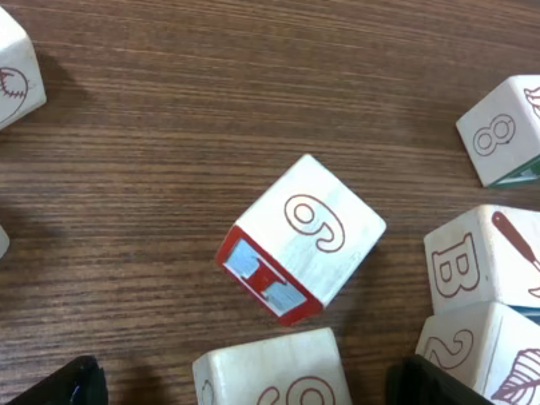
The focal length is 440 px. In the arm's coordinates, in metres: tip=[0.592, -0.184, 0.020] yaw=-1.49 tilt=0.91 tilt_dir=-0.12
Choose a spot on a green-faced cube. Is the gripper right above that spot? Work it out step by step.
Green-faced cube: at (527, 130)
Where the gripper would land: (248, 378)
Offset right in the image ~ 0.097 m
Offset up in the image ~ 0.083 m
Image right, in the arm's axes = (cos(yaw), sin(yaw)) = (cos(-1.49), sin(-1.49)) = (0.081, -0.997)
Image up, in the arm's axes = (-sin(yaw), cos(yaw)) = (0.997, 0.081)
Move = offset right * image right + offset up * image up = 0.097 * (0.081, -0.997) + 0.083 * (0.997, 0.081) = (0.091, -0.090) m
Target = tip + move = (0.592, -0.184) + (0.091, -0.090) = (0.683, -0.274) m
Length of the move = sqrt(0.091**2 + (-0.090)**2) = 0.128 m
Lined up (within 0.02 m)? 0.128 >= 0.02, so no
